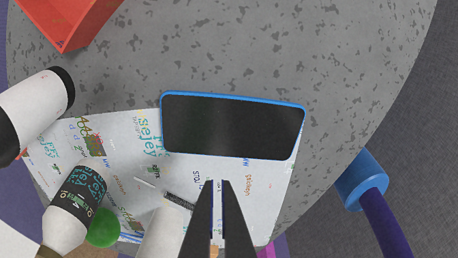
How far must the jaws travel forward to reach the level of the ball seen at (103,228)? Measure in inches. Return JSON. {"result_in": 1.5}
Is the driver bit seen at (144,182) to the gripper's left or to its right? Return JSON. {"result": "left"}
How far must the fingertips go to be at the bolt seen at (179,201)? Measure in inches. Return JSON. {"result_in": 5.5}
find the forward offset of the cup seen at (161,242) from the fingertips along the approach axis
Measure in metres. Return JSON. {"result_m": 0.022}
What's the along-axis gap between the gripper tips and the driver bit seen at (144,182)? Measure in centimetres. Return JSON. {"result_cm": 8.4}
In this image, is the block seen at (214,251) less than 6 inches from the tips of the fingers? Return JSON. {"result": false}
